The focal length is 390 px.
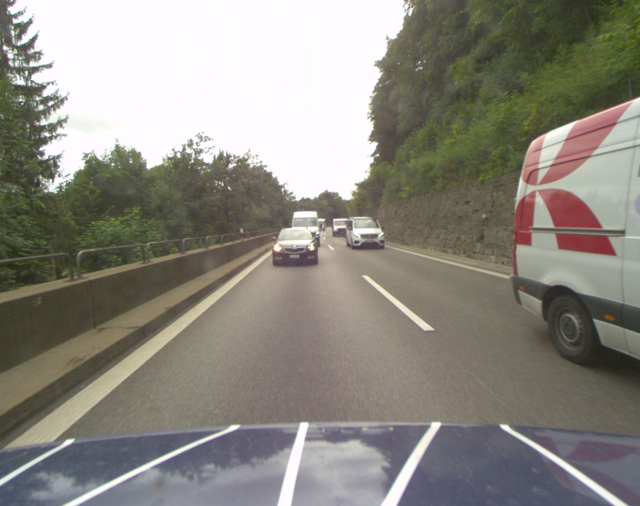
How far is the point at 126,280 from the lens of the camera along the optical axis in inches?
260

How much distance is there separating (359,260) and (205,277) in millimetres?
7217

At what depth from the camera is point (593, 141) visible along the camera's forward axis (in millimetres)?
3850

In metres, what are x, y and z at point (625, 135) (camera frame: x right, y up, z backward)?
(2.67, 1.04, -3.48)

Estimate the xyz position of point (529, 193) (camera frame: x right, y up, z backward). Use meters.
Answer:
(2.54, 0.73, -4.84)

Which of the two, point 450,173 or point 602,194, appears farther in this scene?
point 450,173

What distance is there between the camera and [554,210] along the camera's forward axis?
433cm

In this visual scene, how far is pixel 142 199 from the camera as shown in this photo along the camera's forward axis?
819 inches

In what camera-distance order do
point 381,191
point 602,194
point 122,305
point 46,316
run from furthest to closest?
point 381,191 → point 122,305 → point 46,316 → point 602,194

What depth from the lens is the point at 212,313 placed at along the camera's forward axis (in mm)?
7690

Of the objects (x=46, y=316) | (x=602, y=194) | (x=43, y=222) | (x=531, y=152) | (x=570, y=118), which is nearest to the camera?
(x=602, y=194)

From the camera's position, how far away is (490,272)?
18.9 feet

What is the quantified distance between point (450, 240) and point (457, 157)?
4.75 meters

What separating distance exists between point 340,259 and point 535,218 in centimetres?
1289

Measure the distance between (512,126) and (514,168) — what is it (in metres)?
10.3

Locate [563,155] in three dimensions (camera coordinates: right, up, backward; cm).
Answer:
(260, 106, -424)

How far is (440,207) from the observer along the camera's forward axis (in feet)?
65.4

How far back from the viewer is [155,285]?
7891mm

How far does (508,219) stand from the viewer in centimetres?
529

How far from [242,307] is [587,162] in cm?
635

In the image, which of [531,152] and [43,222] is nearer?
[531,152]

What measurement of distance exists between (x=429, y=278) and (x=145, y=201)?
1651 centimetres

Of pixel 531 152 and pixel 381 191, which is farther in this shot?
pixel 381 191
